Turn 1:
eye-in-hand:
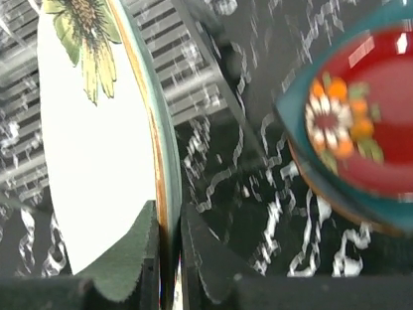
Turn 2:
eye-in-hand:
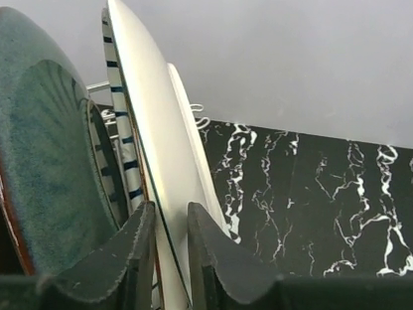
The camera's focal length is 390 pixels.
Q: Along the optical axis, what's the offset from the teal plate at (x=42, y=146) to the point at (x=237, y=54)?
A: Behind the teal plate at (x=42, y=146), at a greater camera distance, sits the point at (x=237, y=54), by 0.38 m.
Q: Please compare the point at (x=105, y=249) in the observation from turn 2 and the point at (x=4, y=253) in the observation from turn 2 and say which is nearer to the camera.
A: Comparing how far the point at (x=105, y=249) in the observation from turn 2 and the point at (x=4, y=253) in the observation from turn 2 are from the camera, the nearer is the point at (x=105, y=249) in the observation from turn 2.
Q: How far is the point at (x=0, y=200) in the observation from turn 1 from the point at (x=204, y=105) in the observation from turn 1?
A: The distance separating the point at (x=0, y=200) in the observation from turn 1 and the point at (x=204, y=105) in the observation from turn 1 is roughly 0.27 m.
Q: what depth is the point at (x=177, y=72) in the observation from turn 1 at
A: From the look of it, the point at (x=177, y=72) in the observation from turn 1 is 0.50 m from the camera.
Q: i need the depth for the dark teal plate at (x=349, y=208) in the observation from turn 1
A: The range from the camera to the dark teal plate at (x=349, y=208) in the observation from turn 1 is 0.34 m.
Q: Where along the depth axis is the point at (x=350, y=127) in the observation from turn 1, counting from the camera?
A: The camera depth at the point at (x=350, y=127) in the observation from turn 1 is 0.36 m.
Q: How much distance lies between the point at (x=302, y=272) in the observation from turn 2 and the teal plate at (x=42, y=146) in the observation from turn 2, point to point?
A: The vector from the point at (x=302, y=272) in the observation from turn 2 to the teal plate at (x=42, y=146) in the observation from turn 2 has a length of 0.41 m.
